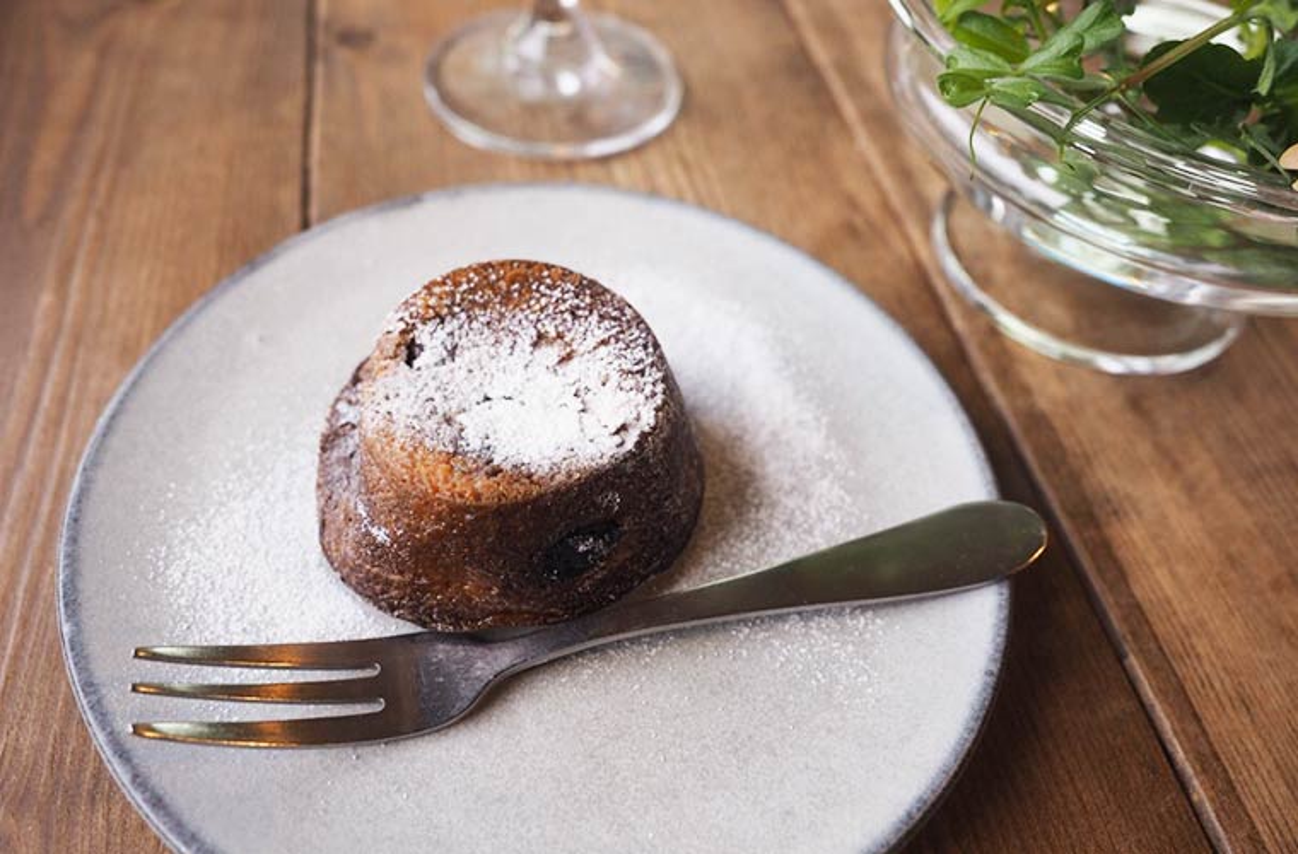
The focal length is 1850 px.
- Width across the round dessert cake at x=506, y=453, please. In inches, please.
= 2.7
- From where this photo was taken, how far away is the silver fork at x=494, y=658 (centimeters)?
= 32.1
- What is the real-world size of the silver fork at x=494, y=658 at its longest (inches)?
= 6.4
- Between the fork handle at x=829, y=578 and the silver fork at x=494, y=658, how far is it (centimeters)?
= 6.3
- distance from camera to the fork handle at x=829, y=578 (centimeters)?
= 33.6
